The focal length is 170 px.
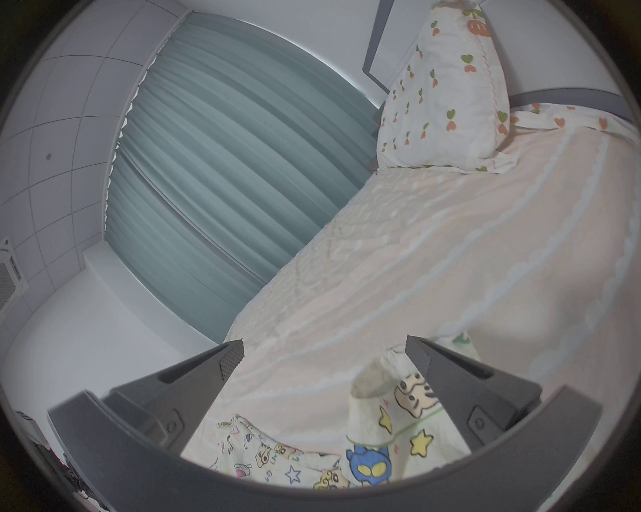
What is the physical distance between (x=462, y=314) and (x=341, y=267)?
12.12 inches

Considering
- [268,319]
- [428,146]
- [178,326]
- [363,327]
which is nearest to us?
[363,327]

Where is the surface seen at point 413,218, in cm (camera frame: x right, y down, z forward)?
(17.9, -7.3, 30.2)

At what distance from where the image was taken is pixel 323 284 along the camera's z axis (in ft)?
1.451

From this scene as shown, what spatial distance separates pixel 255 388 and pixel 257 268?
1.309 meters

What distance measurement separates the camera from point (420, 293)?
7.53 inches

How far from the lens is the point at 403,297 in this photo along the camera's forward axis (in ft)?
0.689

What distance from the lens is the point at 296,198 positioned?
1247mm

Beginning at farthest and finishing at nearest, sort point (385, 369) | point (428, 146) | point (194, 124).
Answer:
point (194, 124)
point (428, 146)
point (385, 369)

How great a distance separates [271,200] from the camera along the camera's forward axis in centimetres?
126.3

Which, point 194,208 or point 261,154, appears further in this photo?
point 194,208

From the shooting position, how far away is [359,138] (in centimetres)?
106.7

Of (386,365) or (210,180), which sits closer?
(386,365)

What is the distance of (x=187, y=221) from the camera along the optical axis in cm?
136.4

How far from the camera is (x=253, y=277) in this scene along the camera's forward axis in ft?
5.152

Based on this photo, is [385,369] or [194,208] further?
[194,208]

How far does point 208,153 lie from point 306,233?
3.424ft

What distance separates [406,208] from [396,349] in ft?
0.974

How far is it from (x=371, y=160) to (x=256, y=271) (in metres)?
1.344

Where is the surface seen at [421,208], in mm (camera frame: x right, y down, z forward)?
(197, -93, 299)

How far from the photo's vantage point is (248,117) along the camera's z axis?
990mm

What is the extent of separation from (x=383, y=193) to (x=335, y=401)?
55.4 cm

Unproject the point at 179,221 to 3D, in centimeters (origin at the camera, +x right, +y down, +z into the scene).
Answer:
(-136.3, -33.6, 137.0)
